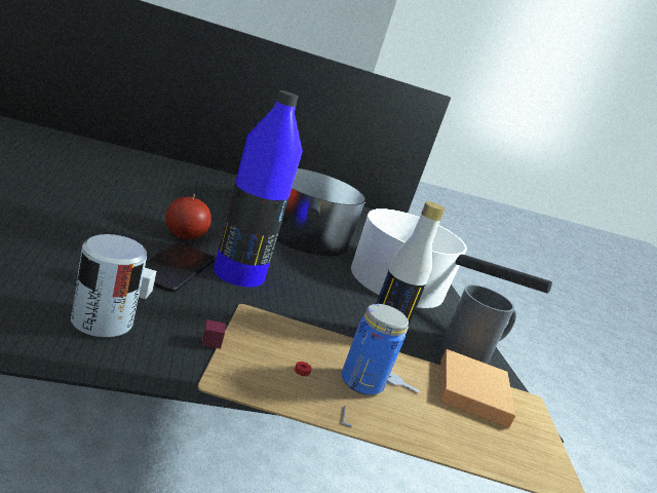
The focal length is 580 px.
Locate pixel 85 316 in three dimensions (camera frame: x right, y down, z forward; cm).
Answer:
(-29.0, 8.4, 69.3)

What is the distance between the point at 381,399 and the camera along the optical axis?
76.6 cm

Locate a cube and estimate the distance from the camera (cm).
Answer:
(214,334), 74.8 cm

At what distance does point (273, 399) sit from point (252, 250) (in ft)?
0.950

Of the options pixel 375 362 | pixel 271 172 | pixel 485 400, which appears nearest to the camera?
pixel 375 362

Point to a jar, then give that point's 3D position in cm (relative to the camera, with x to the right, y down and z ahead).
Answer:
[375,349], at (5.9, 13.0, 73.1)

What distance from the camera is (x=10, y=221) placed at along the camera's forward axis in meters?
0.908

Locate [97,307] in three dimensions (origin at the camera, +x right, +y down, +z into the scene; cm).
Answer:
(-27.4, 7.2, 68.7)

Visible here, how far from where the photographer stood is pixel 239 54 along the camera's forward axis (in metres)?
1.375

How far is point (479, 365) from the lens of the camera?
88.7cm

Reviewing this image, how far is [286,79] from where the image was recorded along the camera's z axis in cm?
141.4

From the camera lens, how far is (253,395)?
691 mm

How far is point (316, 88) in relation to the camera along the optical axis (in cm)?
143.3

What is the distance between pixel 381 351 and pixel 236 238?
31.5 cm

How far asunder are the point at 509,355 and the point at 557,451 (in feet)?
6.656

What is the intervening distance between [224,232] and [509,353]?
7.027ft

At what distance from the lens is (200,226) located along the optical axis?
1014mm

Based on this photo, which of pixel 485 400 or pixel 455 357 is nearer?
pixel 485 400

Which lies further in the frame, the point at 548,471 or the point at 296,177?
the point at 296,177

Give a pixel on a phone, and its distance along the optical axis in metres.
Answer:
(178, 266), 0.921 metres

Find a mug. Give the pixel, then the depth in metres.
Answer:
(478, 323), 0.909 metres
